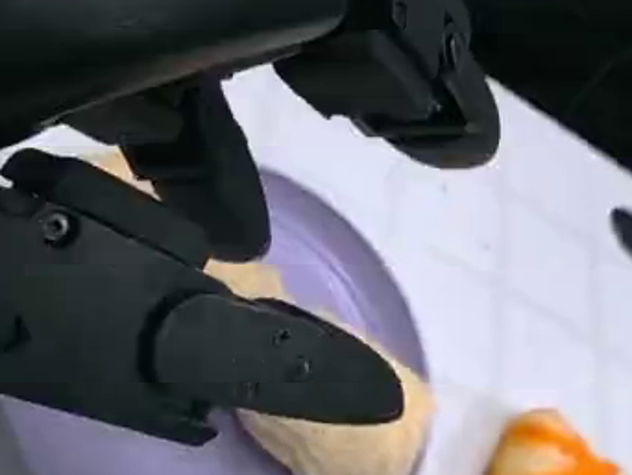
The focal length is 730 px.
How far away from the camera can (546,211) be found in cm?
52.2

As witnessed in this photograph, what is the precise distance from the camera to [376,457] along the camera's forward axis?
11.18 inches

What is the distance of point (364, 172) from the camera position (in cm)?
44.7

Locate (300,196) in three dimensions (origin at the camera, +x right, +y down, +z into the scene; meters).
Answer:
(-0.008, -0.021, 0.378)

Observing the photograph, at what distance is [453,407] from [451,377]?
0.017m

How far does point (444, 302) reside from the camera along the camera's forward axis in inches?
16.60

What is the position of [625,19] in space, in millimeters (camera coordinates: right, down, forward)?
(336, -238, 761)

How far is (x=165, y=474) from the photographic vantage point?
28.7 cm

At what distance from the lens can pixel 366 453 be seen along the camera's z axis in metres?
0.283

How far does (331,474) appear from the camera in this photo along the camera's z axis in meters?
0.285

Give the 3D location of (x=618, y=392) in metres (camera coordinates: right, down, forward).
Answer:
(0.192, 0.099, 0.454)

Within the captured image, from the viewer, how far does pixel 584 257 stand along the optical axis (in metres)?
0.516

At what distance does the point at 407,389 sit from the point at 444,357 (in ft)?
0.326

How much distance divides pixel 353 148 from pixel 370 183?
2.6 centimetres

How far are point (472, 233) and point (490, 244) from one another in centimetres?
1.5

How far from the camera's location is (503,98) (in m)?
0.577
